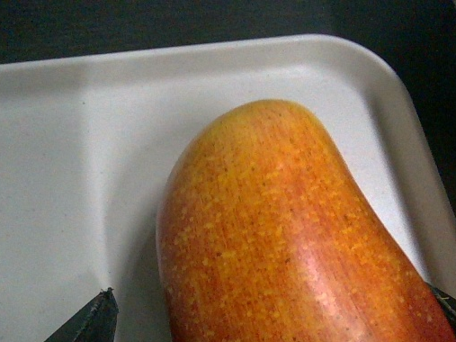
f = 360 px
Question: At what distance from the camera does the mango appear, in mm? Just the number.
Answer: 63

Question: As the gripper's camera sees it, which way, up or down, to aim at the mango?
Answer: up

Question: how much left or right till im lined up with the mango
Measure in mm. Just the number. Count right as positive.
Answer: +2

